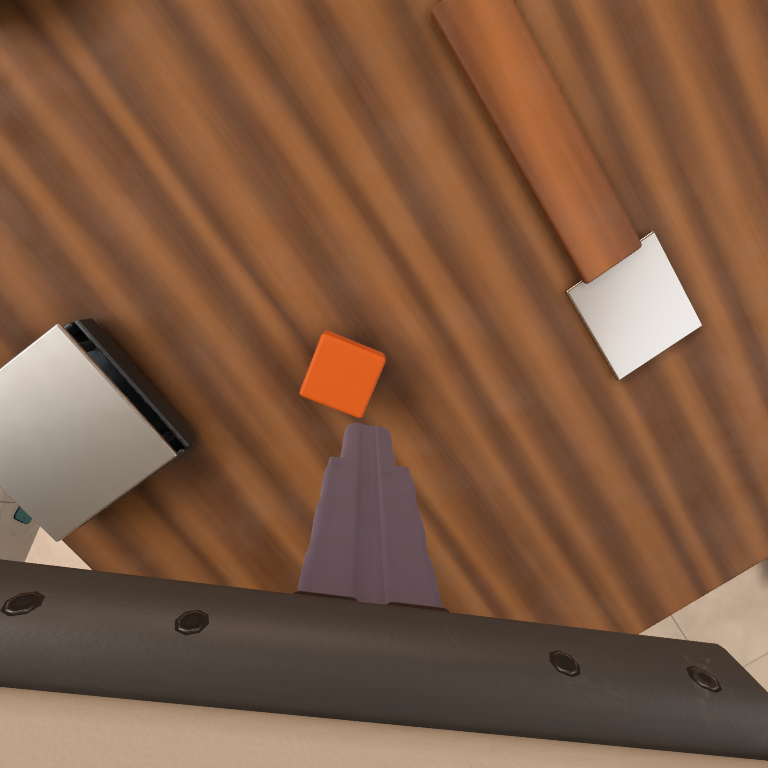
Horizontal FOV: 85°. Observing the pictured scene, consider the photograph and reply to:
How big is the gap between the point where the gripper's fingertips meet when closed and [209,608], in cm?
14.1

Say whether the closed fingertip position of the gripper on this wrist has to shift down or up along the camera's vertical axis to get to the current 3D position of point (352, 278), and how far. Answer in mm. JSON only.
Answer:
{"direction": "up", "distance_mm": 113}

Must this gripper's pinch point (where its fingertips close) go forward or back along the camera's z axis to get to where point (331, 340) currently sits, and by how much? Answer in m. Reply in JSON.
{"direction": "forward", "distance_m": 0.091}

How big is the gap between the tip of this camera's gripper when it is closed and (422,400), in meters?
0.149

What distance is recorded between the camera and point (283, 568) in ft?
1.238

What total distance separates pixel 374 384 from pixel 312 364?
0.154 ft

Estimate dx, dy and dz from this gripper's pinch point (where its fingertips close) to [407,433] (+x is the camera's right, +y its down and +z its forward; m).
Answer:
(0.029, 0.011, 0.148)

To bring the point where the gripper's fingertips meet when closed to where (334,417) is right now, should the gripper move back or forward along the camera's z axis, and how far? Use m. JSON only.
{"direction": "forward", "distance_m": 0.143}

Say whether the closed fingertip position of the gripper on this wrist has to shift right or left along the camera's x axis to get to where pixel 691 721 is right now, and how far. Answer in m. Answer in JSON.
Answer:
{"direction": "right", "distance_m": 0.054}

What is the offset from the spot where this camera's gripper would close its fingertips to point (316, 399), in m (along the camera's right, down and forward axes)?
(-0.040, -0.020, 0.101)

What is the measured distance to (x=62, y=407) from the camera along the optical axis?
0.296 metres

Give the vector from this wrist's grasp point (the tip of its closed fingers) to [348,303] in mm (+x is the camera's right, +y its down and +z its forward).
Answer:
(-19, -94, 123)

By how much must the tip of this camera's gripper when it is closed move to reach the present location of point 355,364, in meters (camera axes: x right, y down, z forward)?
(-0.011, -0.045, 0.096)

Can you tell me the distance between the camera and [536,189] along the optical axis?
30.7 centimetres

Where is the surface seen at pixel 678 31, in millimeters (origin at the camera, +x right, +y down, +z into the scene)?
(208, -249, 296)

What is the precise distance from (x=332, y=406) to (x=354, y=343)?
49 mm

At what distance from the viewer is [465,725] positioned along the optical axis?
2.19 inches

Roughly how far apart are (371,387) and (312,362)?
4.6 centimetres

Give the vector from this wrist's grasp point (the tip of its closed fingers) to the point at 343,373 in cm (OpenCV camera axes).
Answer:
(-2.0, -3.9, 9.7)

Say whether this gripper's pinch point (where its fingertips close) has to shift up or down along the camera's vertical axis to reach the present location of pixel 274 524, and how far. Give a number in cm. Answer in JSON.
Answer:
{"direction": "down", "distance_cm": 9.2}
